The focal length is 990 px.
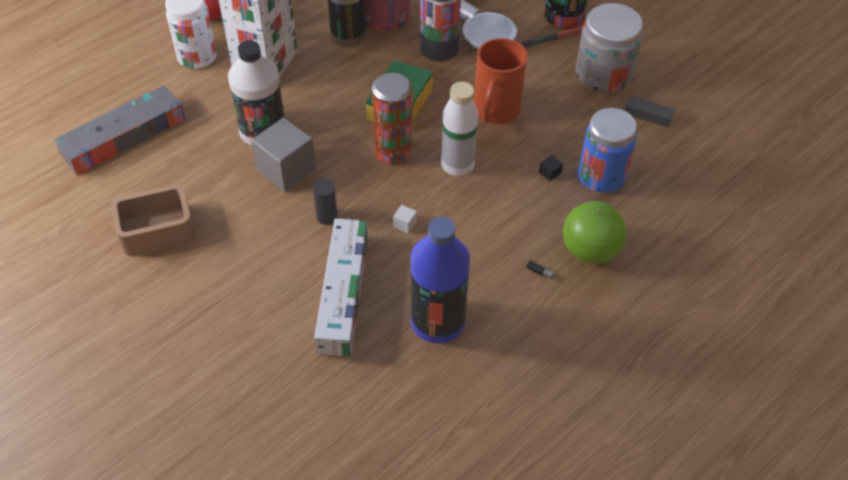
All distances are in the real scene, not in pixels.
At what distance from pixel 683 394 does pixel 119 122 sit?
2.775 ft

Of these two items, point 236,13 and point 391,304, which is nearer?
point 391,304

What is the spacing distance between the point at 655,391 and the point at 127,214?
721 millimetres

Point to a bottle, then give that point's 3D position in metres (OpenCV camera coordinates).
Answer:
(459, 130), at (0.047, -0.146, 1.315)

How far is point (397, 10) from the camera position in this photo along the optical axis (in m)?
1.537

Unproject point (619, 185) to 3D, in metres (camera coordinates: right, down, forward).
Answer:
(0.269, -0.075, 1.362)

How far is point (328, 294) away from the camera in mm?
1219

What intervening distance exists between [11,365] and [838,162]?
1.141 meters

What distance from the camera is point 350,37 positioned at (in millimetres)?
1531

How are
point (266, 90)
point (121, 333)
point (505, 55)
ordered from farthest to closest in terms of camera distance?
point (505, 55)
point (266, 90)
point (121, 333)

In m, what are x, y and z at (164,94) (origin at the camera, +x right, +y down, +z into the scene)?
(-0.375, -0.210, 1.431)

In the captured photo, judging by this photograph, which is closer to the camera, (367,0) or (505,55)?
(505,55)

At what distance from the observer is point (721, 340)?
122.9 cm

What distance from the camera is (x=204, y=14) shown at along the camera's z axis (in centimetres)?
145.0

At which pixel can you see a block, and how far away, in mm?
(284, 154), 1322 mm

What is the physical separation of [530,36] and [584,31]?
0.140m

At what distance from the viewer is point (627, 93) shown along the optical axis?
1491 mm

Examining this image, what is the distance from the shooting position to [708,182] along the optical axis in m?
1.385

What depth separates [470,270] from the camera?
1.290m
